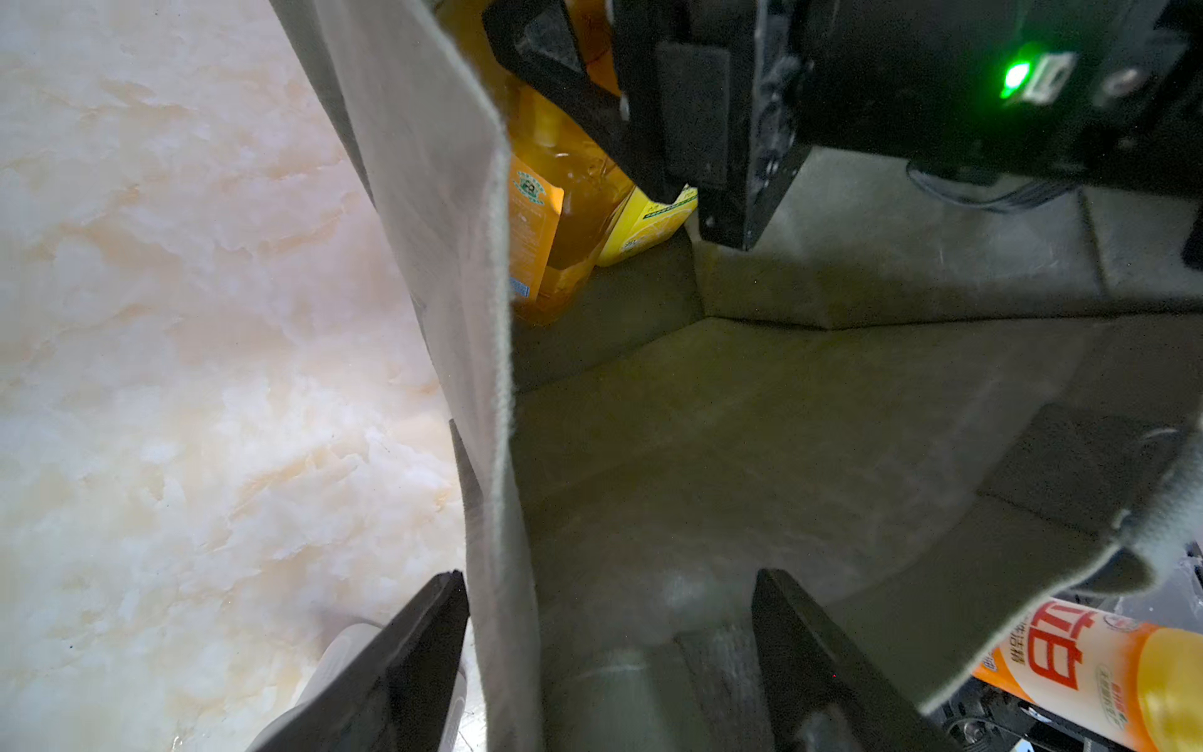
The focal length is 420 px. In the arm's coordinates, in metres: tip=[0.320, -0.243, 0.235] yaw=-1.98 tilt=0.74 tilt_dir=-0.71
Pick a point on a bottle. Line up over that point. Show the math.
Bottle: pixel (1104, 648)
Where the gripper would land: (526, 508)
Error right in the image ≈ 0.262 m
Error up in the image ≈ -0.054 m
Image right, in the arm's axes = (cos(yaw), sin(yaw)) = (cos(-1.98), sin(-1.98)) = (-0.398, -0.917)
Image up, in the arm's axes = (-sin(yaw), cos(yaw)) = (0.917, -0.398)
Move = error right * image right + error up * image up = 0.262 * (-0.398, -0.917) + (-0.054) * (0.917, -0.398) = (-0.154, -0.219) m
Target = tip + move = (0.320, -0.243) + (-0.154, -0.219) = (0.166, -0.462) m
Distance to move = sqrt((-0.154)^2 + (-0.219)^2) = 0.268 m
Lined up before the move (within 0.02 m)? 0.268 >= 0.02, so no
